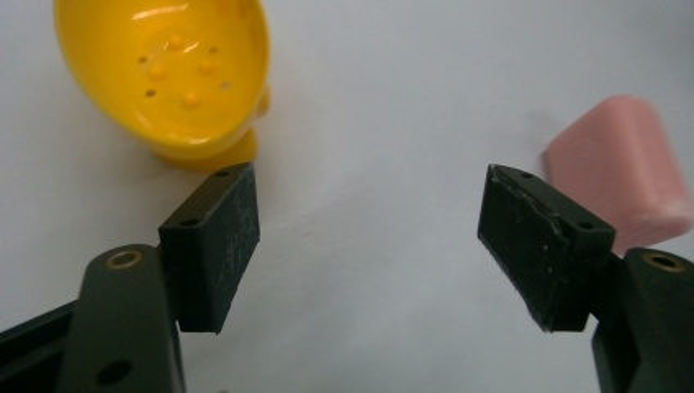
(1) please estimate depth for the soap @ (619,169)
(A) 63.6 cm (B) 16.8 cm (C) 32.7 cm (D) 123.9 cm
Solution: (B) 16.8 cm
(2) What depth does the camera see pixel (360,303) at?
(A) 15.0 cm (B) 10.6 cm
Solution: (A) 15.0 cm
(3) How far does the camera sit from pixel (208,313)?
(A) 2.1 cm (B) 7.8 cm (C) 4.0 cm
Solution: (B) 7.8 cm
